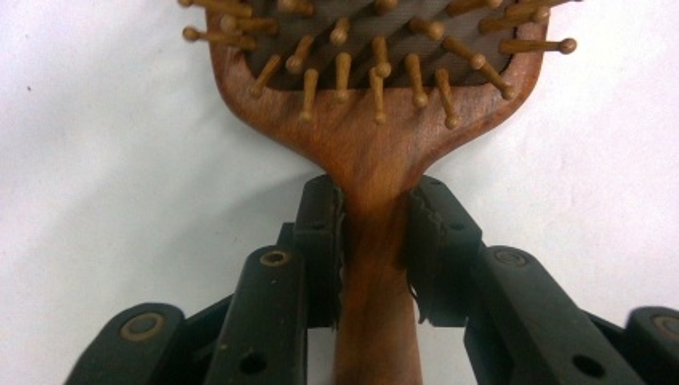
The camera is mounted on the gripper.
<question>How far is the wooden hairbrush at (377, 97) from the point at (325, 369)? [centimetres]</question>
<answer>8.7 centimetres</answer>
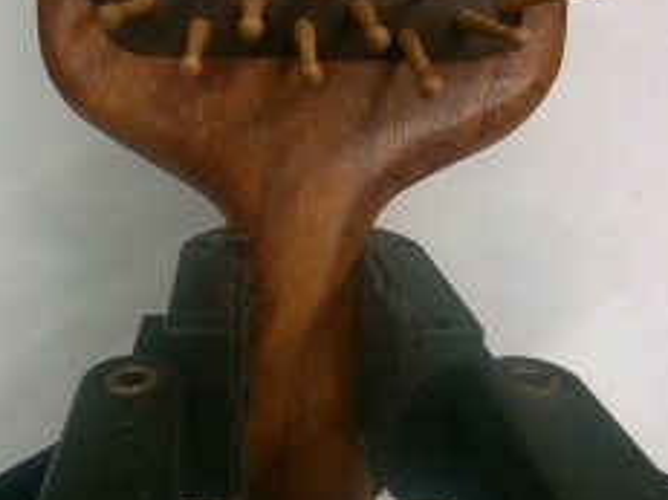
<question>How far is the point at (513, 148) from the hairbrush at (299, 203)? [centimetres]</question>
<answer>12.9 centimetres</answer>
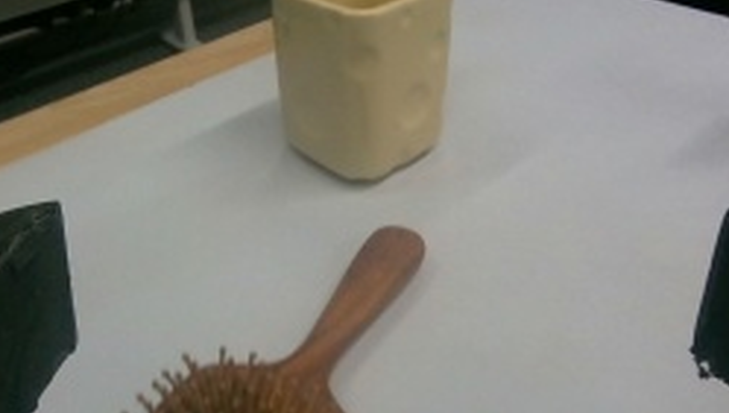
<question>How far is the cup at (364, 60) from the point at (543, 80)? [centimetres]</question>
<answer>21.4 centimetres</answer>
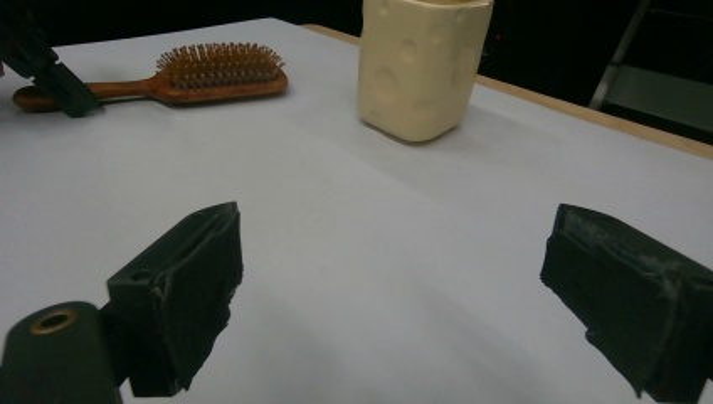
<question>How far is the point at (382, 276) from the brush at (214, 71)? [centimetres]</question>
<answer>26.8 centimetres</answer>
